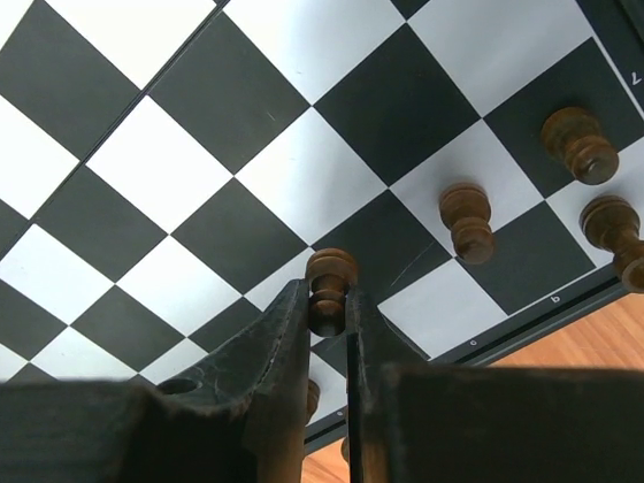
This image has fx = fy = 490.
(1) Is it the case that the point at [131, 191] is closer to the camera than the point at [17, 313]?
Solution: Yes
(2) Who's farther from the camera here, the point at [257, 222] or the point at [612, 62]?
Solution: The point at [257, 222]
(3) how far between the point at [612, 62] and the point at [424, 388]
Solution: Roughly 0.135 metres
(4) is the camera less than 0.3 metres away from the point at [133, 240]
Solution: Yes
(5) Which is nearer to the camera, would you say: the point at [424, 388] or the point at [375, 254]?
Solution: The point at [424, 388]
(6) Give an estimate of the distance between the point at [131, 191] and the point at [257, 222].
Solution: Roughly 0.043 metres
